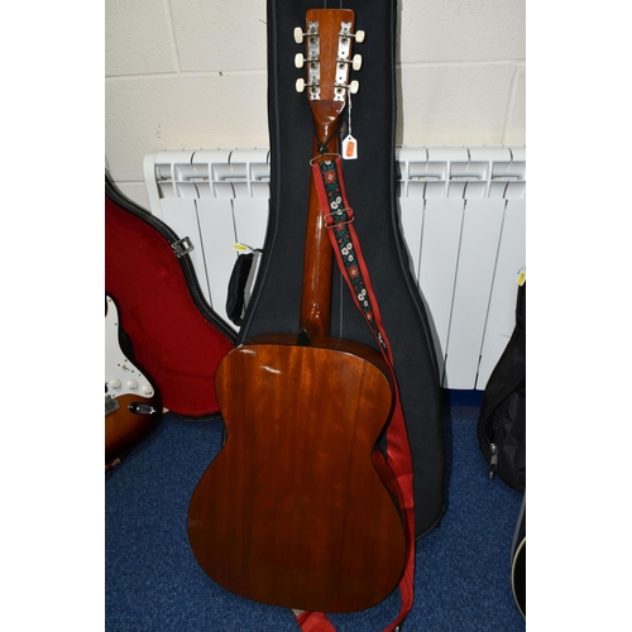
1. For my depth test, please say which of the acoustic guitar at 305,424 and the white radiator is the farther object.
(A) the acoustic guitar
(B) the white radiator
B
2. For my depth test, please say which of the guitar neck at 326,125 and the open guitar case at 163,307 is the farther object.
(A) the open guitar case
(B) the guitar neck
A
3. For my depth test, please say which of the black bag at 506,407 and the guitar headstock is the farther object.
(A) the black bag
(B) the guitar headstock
A
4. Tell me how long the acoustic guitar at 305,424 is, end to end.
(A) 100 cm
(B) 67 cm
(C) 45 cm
A
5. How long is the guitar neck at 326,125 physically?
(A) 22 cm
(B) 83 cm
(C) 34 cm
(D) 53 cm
D
